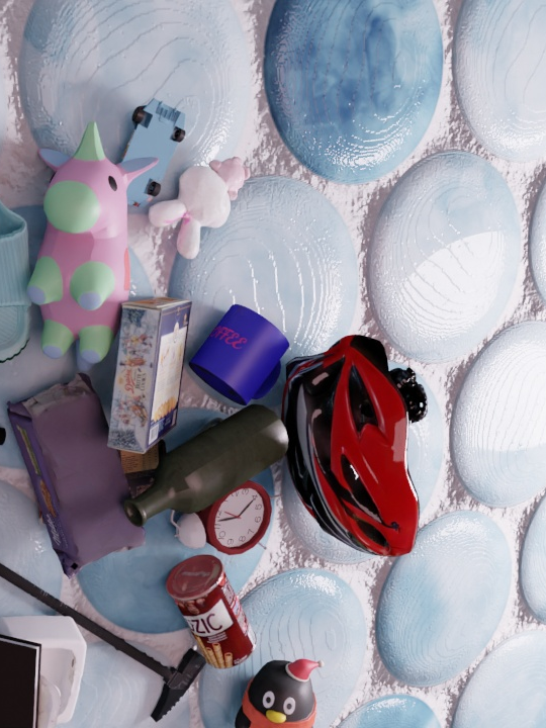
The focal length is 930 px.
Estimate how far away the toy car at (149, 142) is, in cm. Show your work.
Edge pixels: (171, 106), (129, 205)
Actual size ≈ 11.1 cm
Size in pixels = sqrt((171 - 129)^2 + (205 - 106)^2) = 108 px
Distance from the camera = focal length * actual size / size in pixels = 930 * 11.1 / 108 = 95.6 cm
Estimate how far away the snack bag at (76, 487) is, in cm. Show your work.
Edge pixels: (44, 389), (104, 556)
Actual size ≈ 18.4 cm
Size in pixels = sqrt((104 - 44)^2 + (556 - 389)^2) = 177 px
Distance from the camera = focal length * actual size / size in pixels = 930 * 18.4 / 177 = 96.7 cm
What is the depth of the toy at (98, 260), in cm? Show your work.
Edge pixels: (95, 123), (48, 356)
Actual size ≈ 23.4 cm
Size in pixels = sqrt((95 - 48)^2 + (356 - 123)^2) = 238 px
Distance from the camera = focal length * actual size / size in pixels = 930 * 23.4 / 238 = 91.4 cm
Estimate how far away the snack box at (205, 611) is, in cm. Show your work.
Edge pixels: (186, 558), (236, 665)
Actual size ≈ 13.9 cm
Size in pixels = sqrt((236 - 186)^2 + (665 - 558)^2) = 118 px
Distance from the camera = focal length * actual size / size in pixels = 930 * 13.9 / 118 = 109.6 cm
